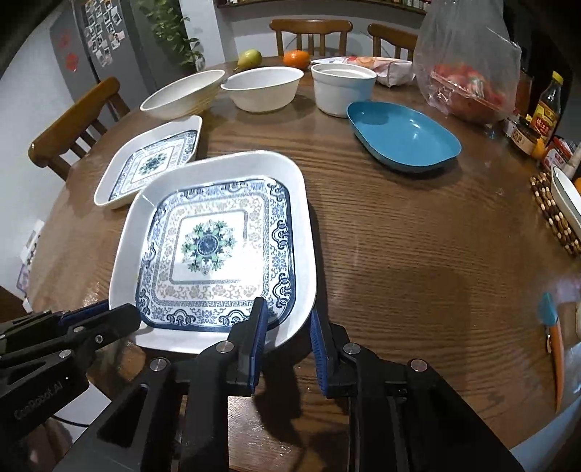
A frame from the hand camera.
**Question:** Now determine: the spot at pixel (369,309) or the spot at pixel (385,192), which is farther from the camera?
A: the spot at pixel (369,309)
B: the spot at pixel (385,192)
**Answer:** B

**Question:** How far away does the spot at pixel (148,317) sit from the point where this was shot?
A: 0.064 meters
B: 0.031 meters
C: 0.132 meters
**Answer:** C

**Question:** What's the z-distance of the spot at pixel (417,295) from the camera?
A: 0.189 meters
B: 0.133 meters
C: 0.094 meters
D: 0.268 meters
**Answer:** B

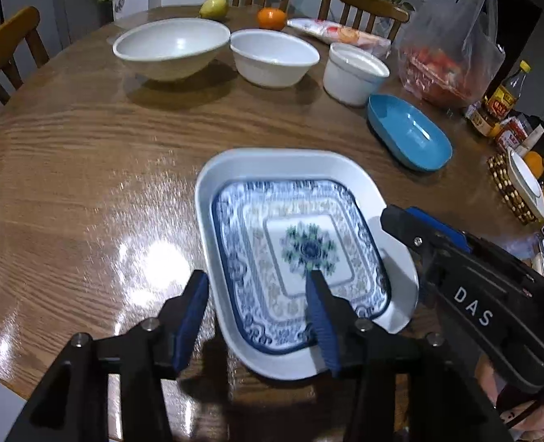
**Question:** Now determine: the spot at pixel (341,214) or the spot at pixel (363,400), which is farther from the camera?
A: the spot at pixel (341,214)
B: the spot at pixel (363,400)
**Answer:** A

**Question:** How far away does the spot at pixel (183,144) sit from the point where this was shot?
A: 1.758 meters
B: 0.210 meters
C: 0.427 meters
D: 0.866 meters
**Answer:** B

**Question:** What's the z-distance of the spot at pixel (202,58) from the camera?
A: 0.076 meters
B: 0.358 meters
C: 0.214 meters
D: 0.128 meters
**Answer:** C

